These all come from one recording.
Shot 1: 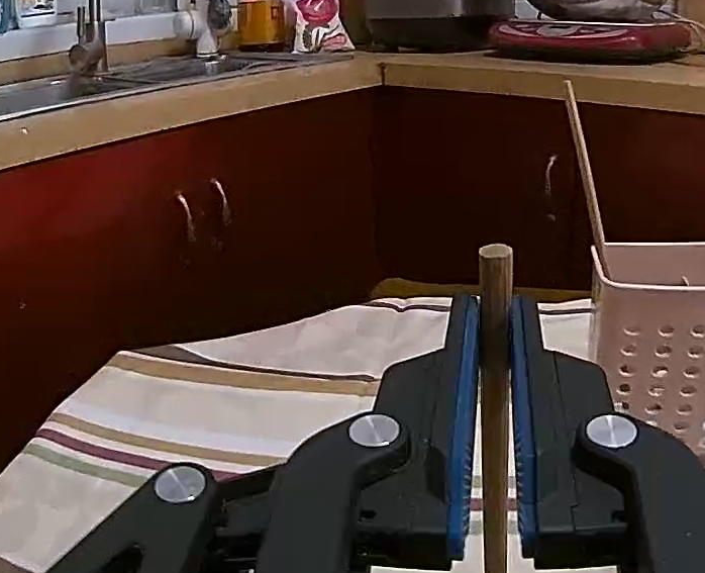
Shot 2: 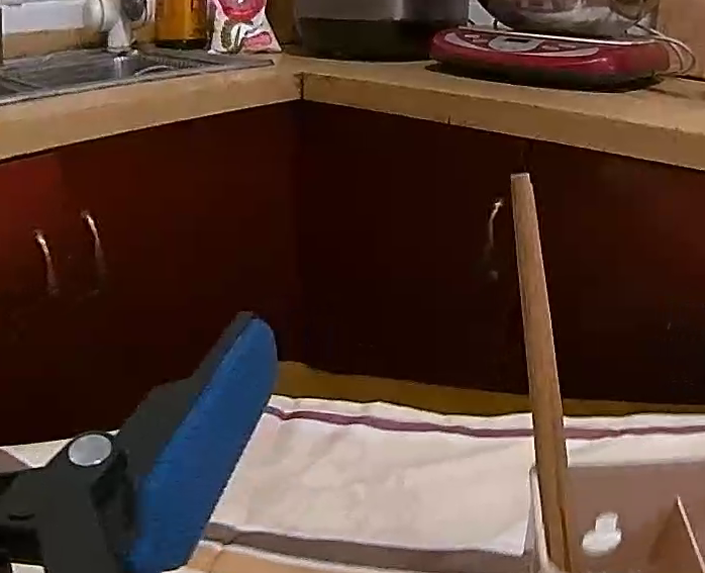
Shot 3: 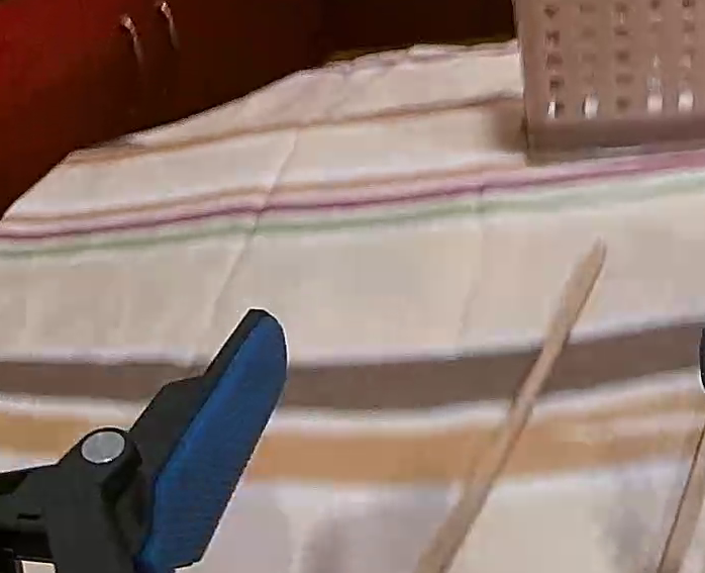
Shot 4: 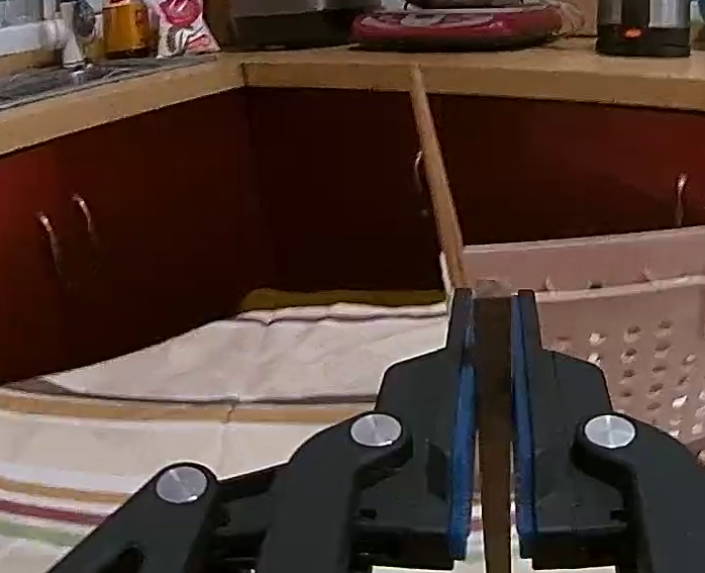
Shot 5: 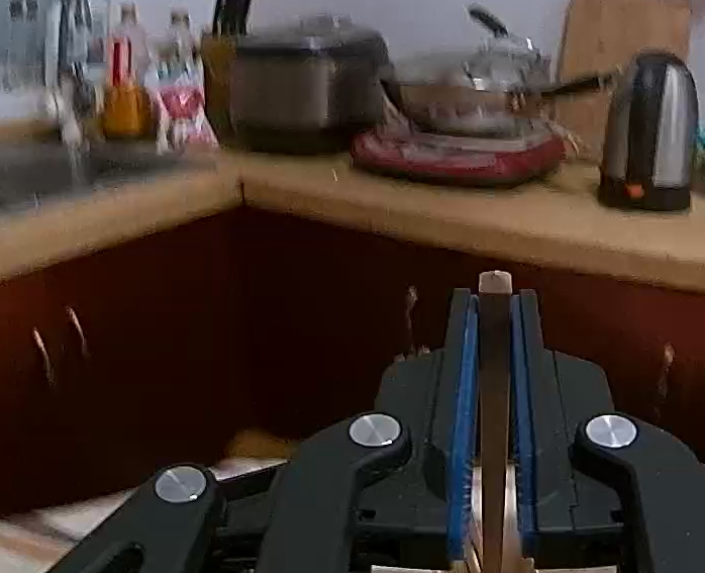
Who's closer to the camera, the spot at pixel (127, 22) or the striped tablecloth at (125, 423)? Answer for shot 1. striped tablecloth at (125, 423)
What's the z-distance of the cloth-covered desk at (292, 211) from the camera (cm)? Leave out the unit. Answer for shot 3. 36.8
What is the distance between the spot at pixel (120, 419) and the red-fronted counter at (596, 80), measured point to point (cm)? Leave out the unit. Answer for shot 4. 63.2
